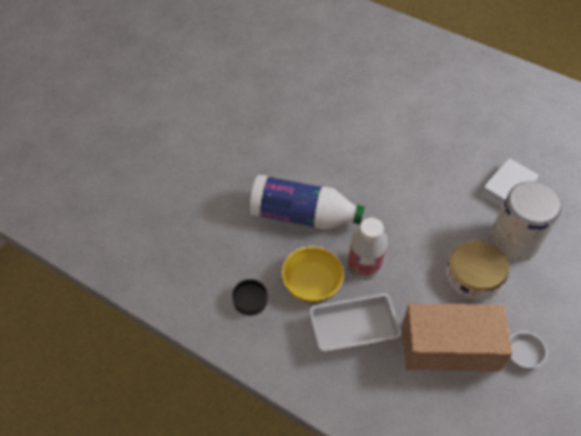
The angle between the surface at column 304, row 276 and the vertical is 90 degrees.
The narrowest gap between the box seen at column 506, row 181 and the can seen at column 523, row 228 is 0.7 inches.
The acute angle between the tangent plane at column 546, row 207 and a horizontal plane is 1 degree.
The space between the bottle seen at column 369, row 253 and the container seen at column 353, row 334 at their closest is 1.6 inches.
